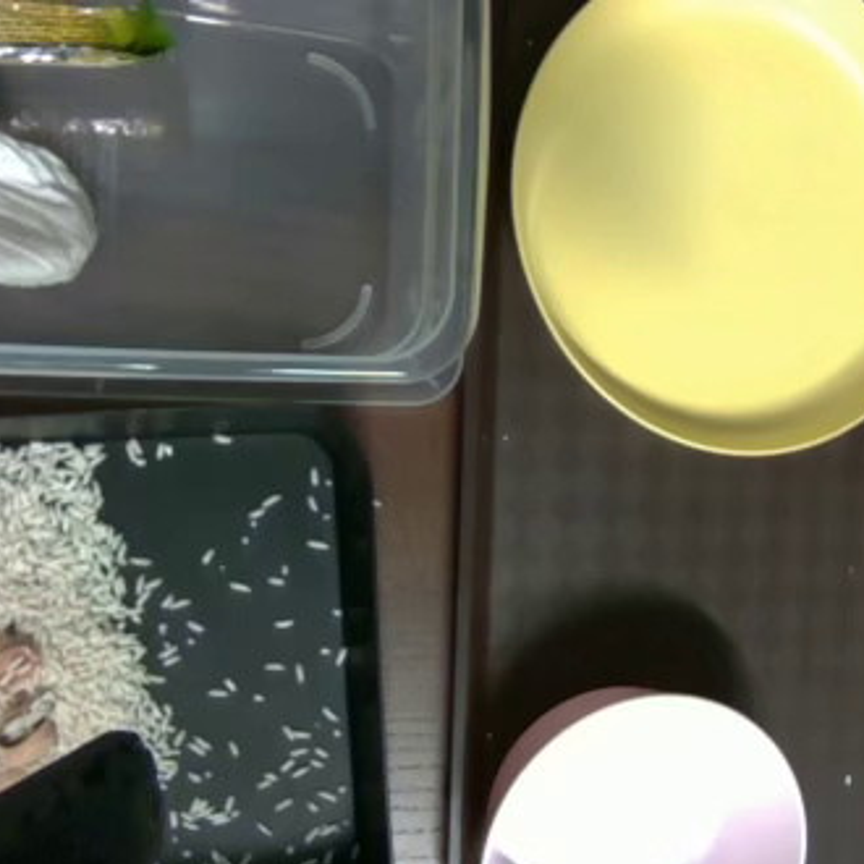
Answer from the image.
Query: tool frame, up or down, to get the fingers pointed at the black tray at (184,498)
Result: down
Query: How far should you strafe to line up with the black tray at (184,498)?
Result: 11.6 cm to the left
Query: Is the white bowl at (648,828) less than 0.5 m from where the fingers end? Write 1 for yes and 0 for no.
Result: 1
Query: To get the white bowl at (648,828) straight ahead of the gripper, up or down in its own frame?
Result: down
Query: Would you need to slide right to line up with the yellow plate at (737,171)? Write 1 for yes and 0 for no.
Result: 1
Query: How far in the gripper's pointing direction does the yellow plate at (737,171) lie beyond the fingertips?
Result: about 28.0 cm
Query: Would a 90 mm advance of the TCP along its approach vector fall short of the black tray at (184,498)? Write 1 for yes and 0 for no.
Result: 1
